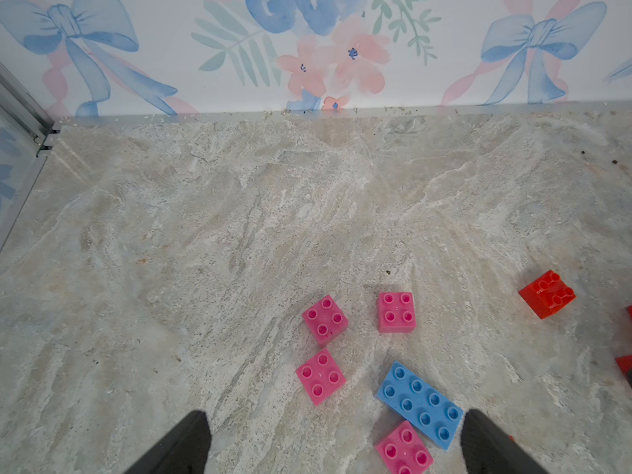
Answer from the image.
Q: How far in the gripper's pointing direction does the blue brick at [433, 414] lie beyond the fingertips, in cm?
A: Approximately 9.0 cm.
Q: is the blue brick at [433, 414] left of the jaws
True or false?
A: False.
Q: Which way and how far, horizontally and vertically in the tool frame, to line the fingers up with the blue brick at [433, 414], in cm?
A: Right 7.7 cm and down 12.1 cm.
